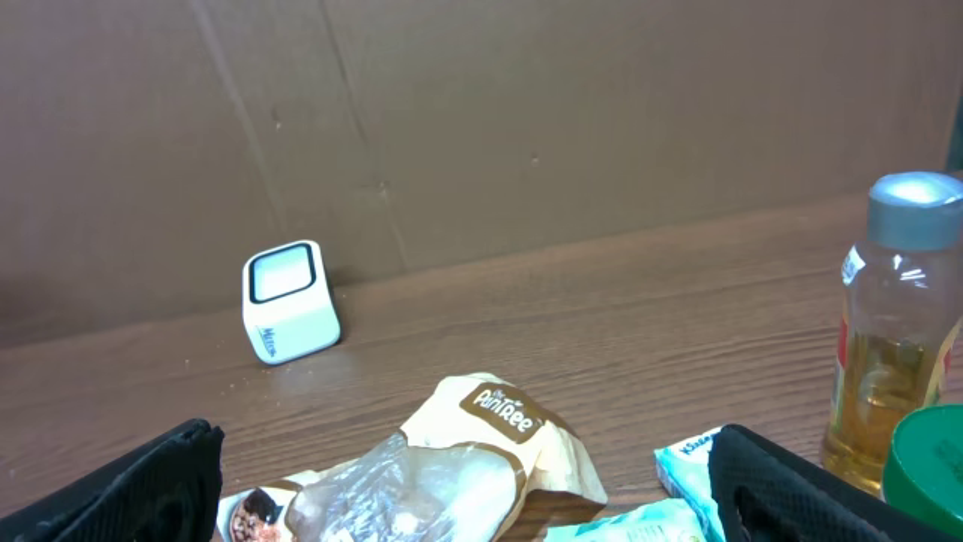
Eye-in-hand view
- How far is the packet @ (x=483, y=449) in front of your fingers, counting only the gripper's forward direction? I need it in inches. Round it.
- 6 in
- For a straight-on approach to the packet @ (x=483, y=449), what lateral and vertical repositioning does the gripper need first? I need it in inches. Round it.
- right by 0 in / down by 6 in
